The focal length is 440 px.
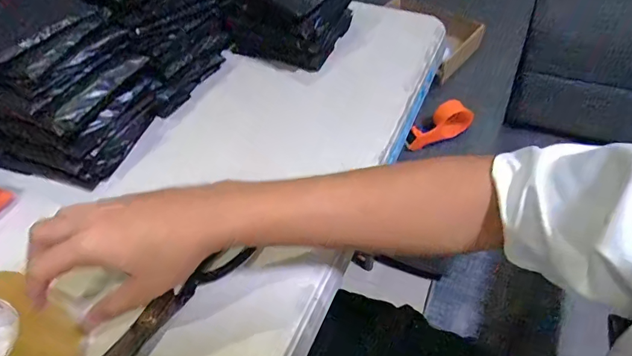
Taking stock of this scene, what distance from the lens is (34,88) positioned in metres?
0.46

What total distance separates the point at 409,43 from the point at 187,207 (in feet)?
1.70

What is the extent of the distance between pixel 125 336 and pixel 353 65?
0.42 m

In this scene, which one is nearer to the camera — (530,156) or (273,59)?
(530,156)

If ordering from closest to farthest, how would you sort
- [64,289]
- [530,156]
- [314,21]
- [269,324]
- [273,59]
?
1. [530,156]
2. [269,324]
3. [64,289]
4. [314,21]
5. [273,59]

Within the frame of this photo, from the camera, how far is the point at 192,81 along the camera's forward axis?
60.3cm

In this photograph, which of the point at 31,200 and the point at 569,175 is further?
the point at 31,200

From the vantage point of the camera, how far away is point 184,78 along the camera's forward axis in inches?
23.27

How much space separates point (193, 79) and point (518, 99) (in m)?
0.73

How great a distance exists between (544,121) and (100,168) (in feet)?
3.08

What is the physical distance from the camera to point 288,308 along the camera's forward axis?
15.78 inches

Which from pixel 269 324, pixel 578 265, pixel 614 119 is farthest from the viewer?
pixel 614 119

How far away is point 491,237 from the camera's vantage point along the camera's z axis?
0.37 metres

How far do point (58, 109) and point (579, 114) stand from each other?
0.99m

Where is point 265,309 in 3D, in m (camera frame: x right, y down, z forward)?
(-0.045, 0.119, 0.403)

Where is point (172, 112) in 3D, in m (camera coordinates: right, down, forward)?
(-0.190, -0.087, 0.598)

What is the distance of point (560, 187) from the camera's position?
305 millimetres

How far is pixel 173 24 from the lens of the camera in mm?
556

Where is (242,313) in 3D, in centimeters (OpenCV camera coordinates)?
(-6.6, 12.3, 40.3)

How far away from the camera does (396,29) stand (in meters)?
0.72

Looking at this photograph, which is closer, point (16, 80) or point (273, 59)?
point (16, 80)

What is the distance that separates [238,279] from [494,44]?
81.1 centimetres

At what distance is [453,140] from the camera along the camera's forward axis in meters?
0.98
